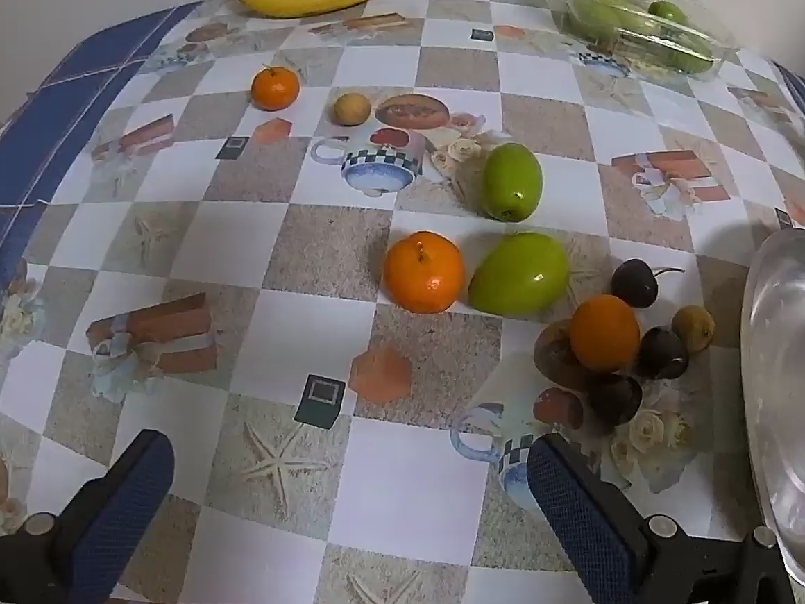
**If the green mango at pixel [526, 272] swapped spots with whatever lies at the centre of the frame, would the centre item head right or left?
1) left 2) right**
2) right

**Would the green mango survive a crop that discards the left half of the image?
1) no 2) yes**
2) yes

